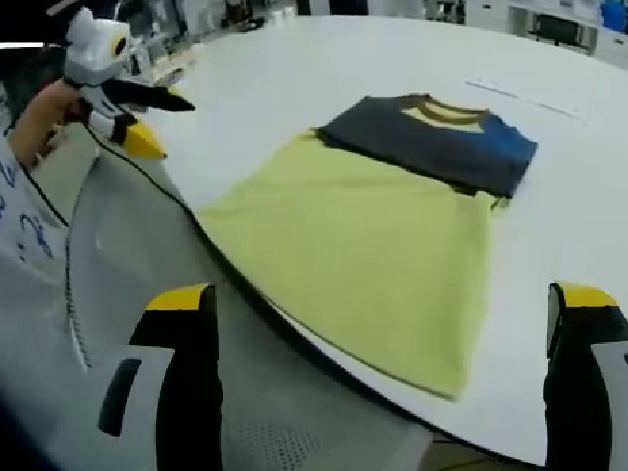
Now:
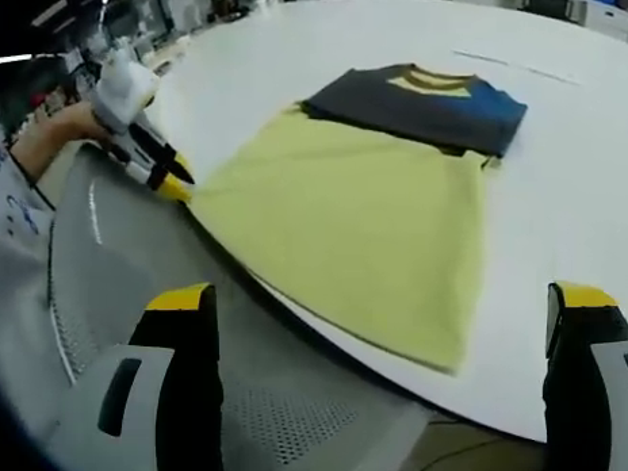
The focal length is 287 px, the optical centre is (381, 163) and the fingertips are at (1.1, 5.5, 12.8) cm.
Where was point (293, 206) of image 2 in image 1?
[306, 234]
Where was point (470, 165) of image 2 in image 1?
[480, 206]
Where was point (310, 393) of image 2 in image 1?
[312, 408]
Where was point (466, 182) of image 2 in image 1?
[475, 221]
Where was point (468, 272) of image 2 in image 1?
[473, 308]
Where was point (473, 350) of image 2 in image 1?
[474, 376]
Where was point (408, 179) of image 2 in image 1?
[419, 215]
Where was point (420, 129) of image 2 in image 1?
[432, 164]
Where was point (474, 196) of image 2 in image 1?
[482, 237]
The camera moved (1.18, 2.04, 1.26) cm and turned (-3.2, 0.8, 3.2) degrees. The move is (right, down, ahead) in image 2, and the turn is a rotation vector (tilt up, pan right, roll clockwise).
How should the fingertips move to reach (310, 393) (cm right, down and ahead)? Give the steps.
Match in image 1: (312, 408)
Lens distortion: too large to triangulate
Estimated depth ≈ 16.5 cm
Right of the camera ≈ -5.5 cm
Down from the camera ≈ 17.9 cm
From the fingertips = (right, down, depth) - fingertips = (-5.5, 17.9, 16.5) - (1.1, 5.5, 12.8) = (-6.6, 12.4, 3.7) cm
Is that point where the fingertips would close? no
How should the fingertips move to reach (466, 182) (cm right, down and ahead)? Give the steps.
Match in image 1: (475, 221)
Lens distortion: too large to triangulate
Estimated depth ≈ 29.4 cm
Right of the camera ≈ 8.9 cm
Down from the camera ≈ 2.0 cm
From the fingertips = (right, down, depth) - fingertips = (8.9, 2.0, 29.4) - (1.1, 5.5, 12.8) = (7.8, -3.5, 16.6) cm
Is that point where the fingertips would close? no
